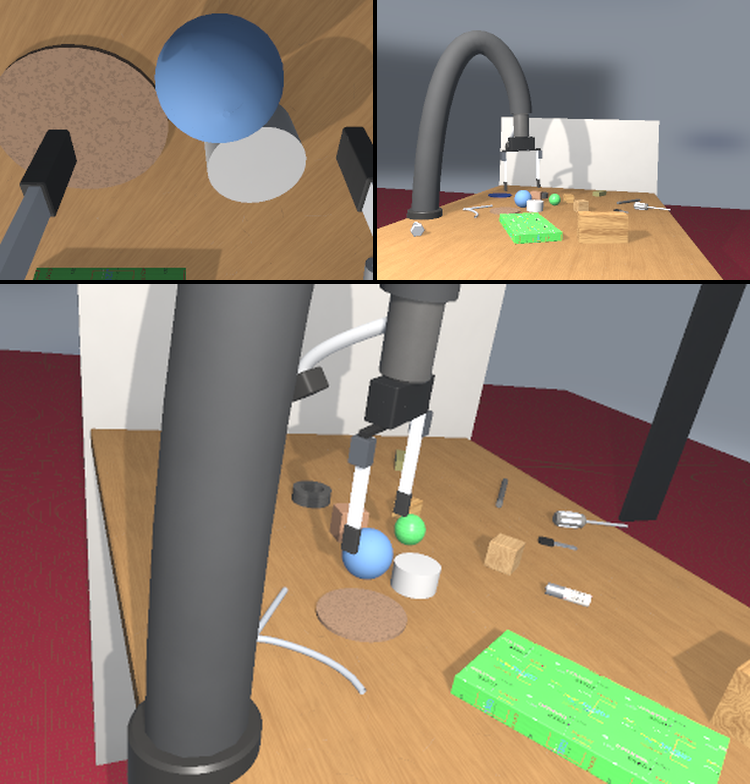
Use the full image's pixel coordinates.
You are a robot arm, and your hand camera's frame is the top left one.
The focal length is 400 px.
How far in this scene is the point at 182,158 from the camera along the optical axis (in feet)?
0.78

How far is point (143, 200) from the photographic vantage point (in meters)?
0.26

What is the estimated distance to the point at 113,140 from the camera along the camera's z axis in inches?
8.81

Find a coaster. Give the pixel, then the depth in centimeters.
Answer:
(85, 105), 21.0 centimeters

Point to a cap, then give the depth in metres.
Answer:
[258,162], 0.204 metres

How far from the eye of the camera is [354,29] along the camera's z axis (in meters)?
0.19

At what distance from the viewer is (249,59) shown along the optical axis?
14.8cm

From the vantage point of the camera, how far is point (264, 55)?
0.498ft

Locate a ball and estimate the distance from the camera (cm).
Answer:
(219, 78), 14.6 cm
